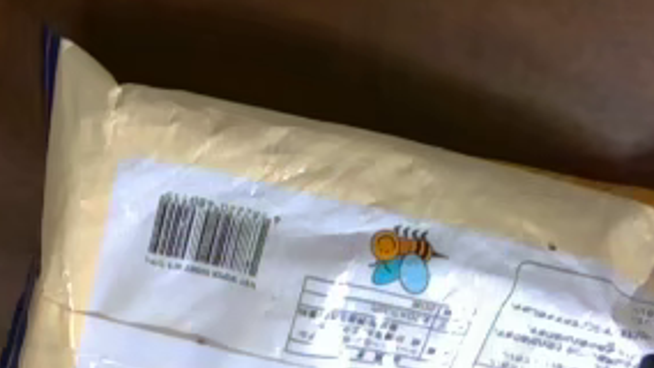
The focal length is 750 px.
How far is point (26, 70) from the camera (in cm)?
18.7
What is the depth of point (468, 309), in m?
0.173
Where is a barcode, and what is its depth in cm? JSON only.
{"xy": [210, 235], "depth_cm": 16.5}
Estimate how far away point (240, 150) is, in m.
0.162
